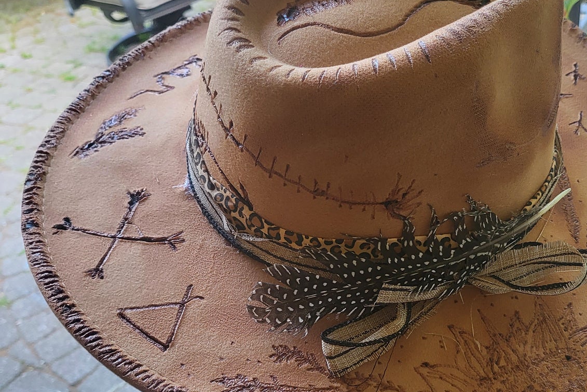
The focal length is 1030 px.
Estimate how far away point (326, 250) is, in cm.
57.8
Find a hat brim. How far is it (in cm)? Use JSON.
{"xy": [282, 375], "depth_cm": 57.2}
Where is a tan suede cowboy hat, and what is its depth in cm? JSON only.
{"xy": [362, 201], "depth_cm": 55.8}
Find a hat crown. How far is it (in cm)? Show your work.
Position in the image: (382, 78)
Edge pixels: (196, 108), (559, 48)
Span in the image = sqrt((559 - 196)^2 + (108 - 48)^2) = 368 px
Real span ≈ 20.2 cm
Distance from the camera = focal length * real span / span in the image = 1030 * 20.2 / 368 = 56.5 cm
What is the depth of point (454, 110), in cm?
54.3
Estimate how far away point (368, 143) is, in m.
0.540
